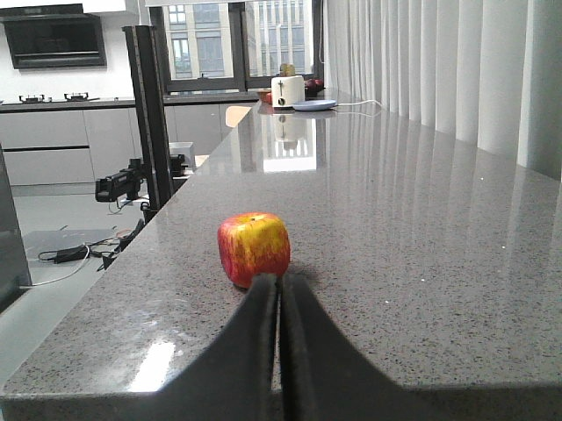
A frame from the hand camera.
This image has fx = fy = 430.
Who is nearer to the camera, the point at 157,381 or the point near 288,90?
The point at 157,381.
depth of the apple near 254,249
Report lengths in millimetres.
391 mm.
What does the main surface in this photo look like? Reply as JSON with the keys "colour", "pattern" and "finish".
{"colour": "grey", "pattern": "speckled", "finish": "glossy"}
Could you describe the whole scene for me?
A red and yellow apple sits on a long, shiny, speckled grey countertop, with a dark gripper reaching in from the bottom of the view. At the far end of the counter are a white object and a few other items, with windows behind them. Off to the left, there is some black equipment with cables, and a pale ridged wall or curtain runs along the right.
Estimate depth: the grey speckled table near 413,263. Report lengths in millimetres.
452 mm.
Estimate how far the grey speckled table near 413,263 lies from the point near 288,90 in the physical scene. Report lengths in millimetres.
1872 mm.
